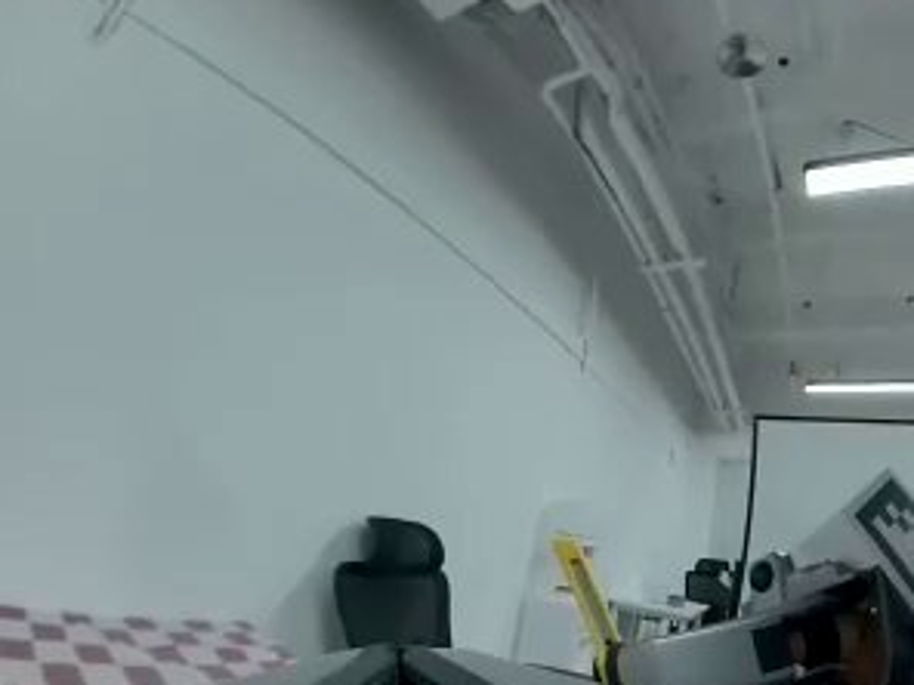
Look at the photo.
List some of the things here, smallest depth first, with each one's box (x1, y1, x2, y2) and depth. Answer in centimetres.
1. black office chair: [333, 518, 454, 648], 135.9 cm
2. black office chair: [682, 558, 738, 626], 326.2 cm

